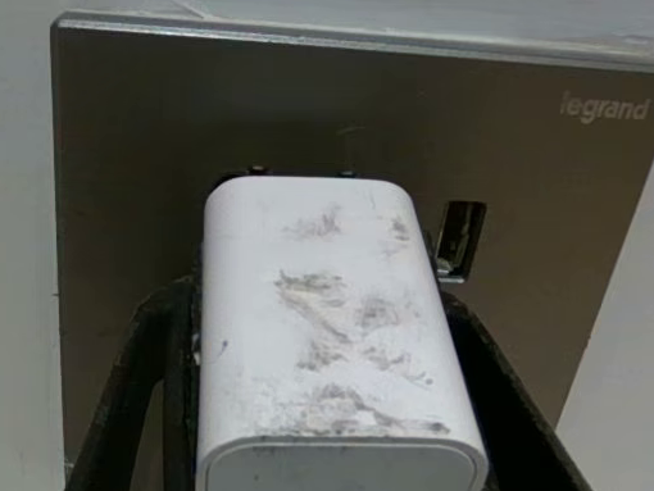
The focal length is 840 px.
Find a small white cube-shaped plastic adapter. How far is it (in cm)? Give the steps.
Location: (328, 386)
Endpoints: (198, 435), (480, 437)
Size in pixels = sqrt((480 - 198)^2 + (437 - 435)^2) = 282 px
Physical size ≈ 3.0 cm
Distance = focal length * physical size / size in pixels = 840 * 3.0 / 282 = 8.9 cm
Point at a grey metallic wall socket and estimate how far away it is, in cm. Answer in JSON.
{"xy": [566, 207], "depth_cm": 12.9}
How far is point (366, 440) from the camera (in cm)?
8.7
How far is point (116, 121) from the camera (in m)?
0.120
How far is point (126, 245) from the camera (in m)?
0.131
